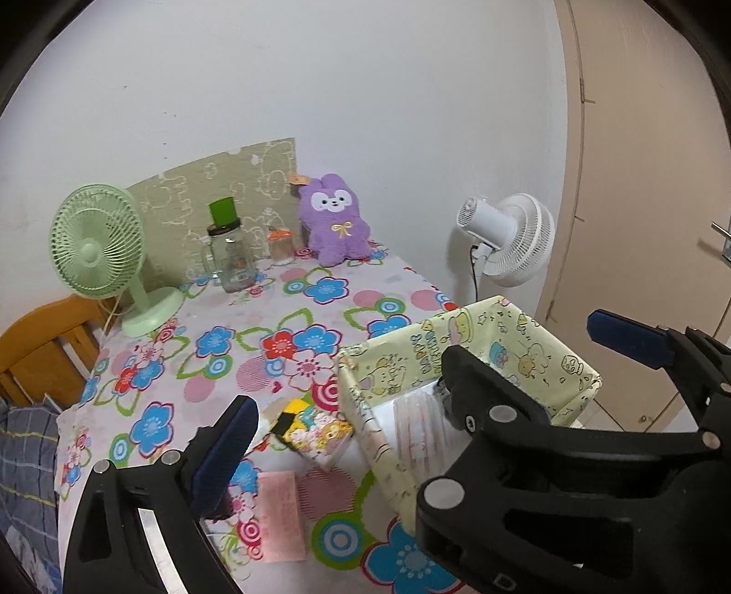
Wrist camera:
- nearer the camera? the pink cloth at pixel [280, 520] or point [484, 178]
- the pink cloth at pixel [280, 520]
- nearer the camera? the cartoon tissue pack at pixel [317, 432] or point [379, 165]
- the cartoon tissue pack at pixel [317, 432]
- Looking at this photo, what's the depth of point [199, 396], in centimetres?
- about 31.4 centimetres
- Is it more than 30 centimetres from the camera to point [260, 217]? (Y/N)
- Y
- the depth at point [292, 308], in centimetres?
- about 47.2 centimetres
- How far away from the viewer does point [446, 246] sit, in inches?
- about 34.9 inches
